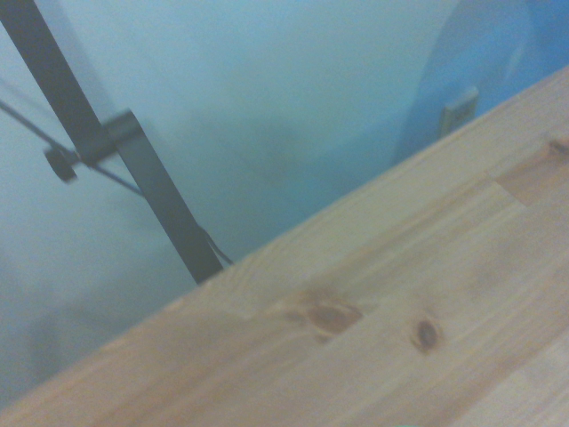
Is it more than 0.4m from the camera to the spot at column 270, row 180?
(a) Yes (b) No
(a) Yes

Check: the spot at column 548, row 38 nearer than 0.5m to camera?
(a) No (b) Yes
(a) No

Report the depth value at the spot at column 33, row 401.
(a) 0.356m (b) 0.624m
(a) 0.356m

Where along the depth axis is the spot at column 315, row 76, counting from the camera?
(a) 0.745m (b) 0.269m (c) 0.447m (d) 1.239m
(a) 0.745m

Guess how far the spot at column 411, row 325 is from the lens.
(a) 0.736m (b) 0.359m
(b) 0.359m

which one is more distant the spot at column 92, row 249 or the spot at column 17, row 212
(a) the spot at column 17, row 212 (b) the spot at column 92, row 249
(b) the spot at column 92, row 249

Compute the norm of the vector from the spot at column 270, row 180 to the spot at column 33, row 401.
(a) 0.277m (b) 0.532m
(b) 0.532m

